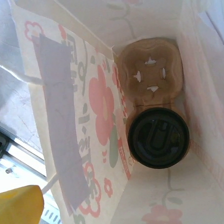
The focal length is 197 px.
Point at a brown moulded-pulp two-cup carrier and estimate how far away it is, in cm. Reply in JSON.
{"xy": [150, 75], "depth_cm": 37.1}
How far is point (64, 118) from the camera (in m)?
0.155
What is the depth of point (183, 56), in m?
0.295
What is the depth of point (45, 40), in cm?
14.0
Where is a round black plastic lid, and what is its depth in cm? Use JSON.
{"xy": [159, 138], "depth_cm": 27.4}
